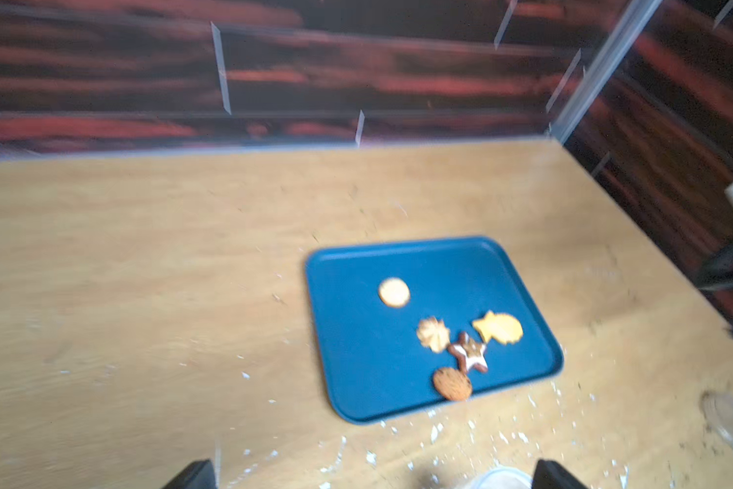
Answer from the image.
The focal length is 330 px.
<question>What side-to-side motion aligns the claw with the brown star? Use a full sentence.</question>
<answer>Compared with the fingertips, the brown star sits off to the side by 11.7 cm right.</answer>
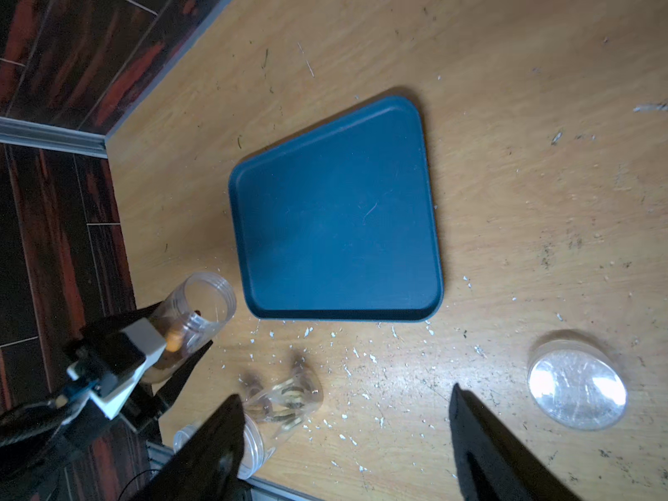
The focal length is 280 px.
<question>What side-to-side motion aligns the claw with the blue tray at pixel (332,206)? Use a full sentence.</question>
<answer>Compared with the fingertips, the blue tray sits off to the side by 1.7 cm left.</answer>
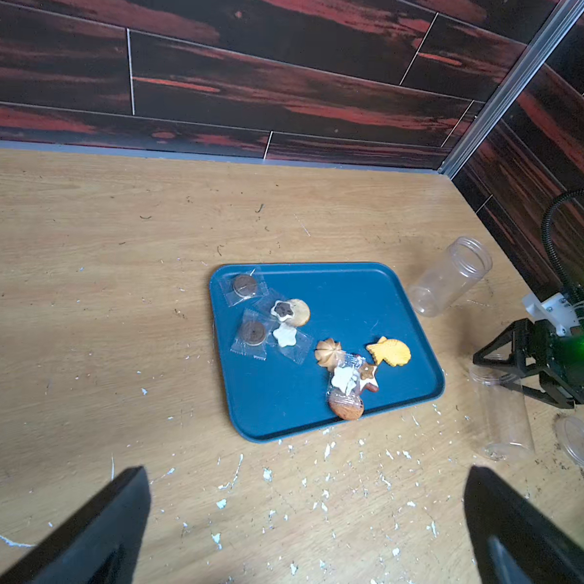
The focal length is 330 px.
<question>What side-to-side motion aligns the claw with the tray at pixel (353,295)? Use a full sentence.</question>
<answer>Compared with the fingertips, the tray sits off to the side by 8.1 cm right.</answer>
